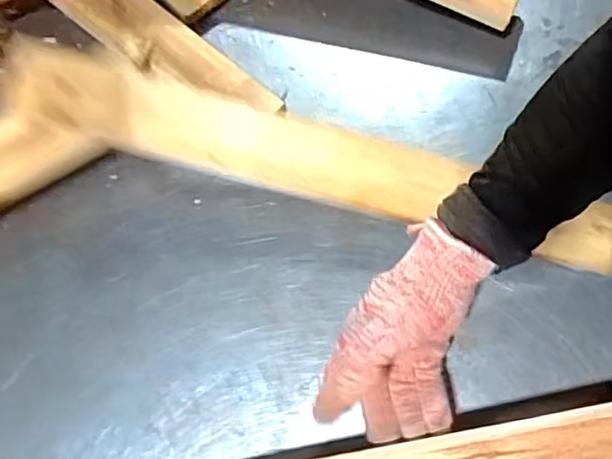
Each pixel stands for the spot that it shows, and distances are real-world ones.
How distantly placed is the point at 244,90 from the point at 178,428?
11.47 inches

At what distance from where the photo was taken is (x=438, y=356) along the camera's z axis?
0.452 m

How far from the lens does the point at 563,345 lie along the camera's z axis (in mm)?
483

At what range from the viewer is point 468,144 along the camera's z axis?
0.546m

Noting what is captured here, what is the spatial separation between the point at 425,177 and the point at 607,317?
19.2cm

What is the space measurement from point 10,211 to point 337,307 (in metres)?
0.297

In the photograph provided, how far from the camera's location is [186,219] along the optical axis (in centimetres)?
56.6

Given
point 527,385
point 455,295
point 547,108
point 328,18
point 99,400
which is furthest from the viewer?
point 328,18

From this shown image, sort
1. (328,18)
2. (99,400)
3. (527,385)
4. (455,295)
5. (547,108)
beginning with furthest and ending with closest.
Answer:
(328,18) > (99,400) > (527,385) > (455,295) > (547,108)

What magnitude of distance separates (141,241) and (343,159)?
0.194 meters

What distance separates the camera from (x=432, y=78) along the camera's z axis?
22.43 inches

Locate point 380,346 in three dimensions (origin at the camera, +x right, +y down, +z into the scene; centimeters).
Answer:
(4.9, 7.6, 39.4)

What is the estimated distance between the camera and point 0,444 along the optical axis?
53.3 cm

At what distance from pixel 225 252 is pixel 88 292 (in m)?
0.119

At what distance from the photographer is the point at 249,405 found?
0.504m

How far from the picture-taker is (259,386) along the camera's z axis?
0.509m

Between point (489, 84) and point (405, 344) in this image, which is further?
point (489, 84)

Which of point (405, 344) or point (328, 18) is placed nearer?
point (405, 344)

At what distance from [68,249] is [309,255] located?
210 millimetres

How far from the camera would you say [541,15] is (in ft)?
1.872

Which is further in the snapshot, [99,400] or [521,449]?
[99,400]

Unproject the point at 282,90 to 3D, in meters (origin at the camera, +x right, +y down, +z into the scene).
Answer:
(-0.019, -0.128, 0.590)

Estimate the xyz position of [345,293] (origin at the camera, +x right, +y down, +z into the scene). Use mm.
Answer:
(35, 54, 522)
